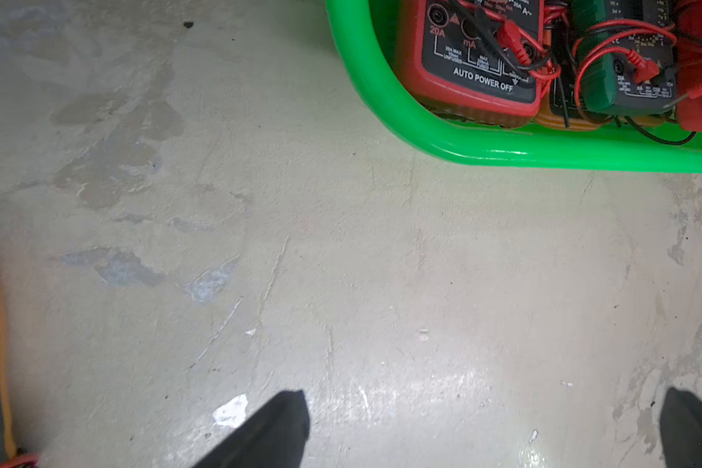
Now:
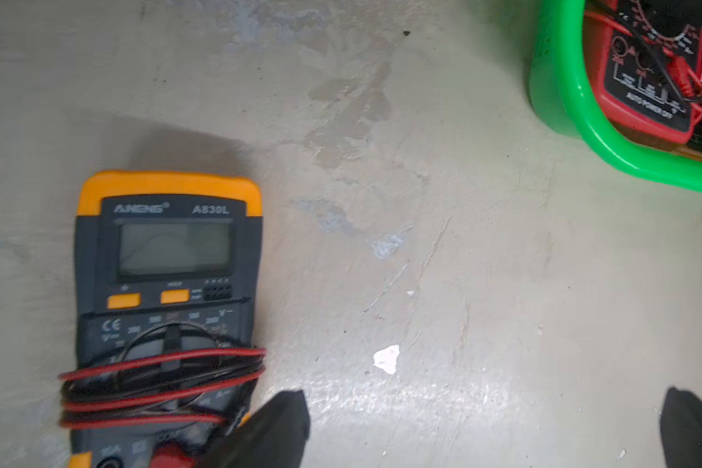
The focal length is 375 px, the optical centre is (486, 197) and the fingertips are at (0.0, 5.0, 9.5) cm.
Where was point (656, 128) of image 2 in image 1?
[498, 104]
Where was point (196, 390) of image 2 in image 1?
out of view
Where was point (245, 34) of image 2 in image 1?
out of view
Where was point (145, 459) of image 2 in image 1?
out of view
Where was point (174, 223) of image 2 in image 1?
out of view
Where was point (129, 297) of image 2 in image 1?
out of view
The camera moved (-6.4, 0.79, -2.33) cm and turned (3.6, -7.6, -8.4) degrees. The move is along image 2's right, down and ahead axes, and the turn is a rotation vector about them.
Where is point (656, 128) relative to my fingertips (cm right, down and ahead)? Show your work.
In image 1: (498, 104)
Lens distortion: small
With the camera's turn undone = (498, 104) rotated by (-3.6, 7.6, 8.4) degrees = (560, 134)
Shift in x = 560 - 656 = -96 px
Pixels from centre = 560 - 486 = 74 px
Depth = (focal length * move right - pixels from centre * move ahead) / shift = (375 * (-6.4) - 74 * (-2.33)) / (-96) = (-2400 - (-172.42)) / (-96) = -2227.58 / (-96) = 23.2 cm
Right of the camera: about 10.6 cm
Down from the camera: about -4.0 cm
Offset = (right, down, depth) - fingertips = (10.6, -4.0, 23.2) - (0.0, 5.0, 9.5) = (10.6, -9.0, 13.7) cm
Between the fingers? no
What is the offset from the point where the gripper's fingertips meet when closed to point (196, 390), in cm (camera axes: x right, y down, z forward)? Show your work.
In image 1: out of view, so can't triangulate
Depth by eye: about 16.5 cm
Right of the camera: about -12.8 cm
Down from the camera: about 8.0 cm
Offset = (right, down, depth) - fingertips = (-12.8, 8.0, 16.5) - (0.0, 5.0, 9.5) = (-12.8, 3.0, 7.0) cm
Between the fingers? no
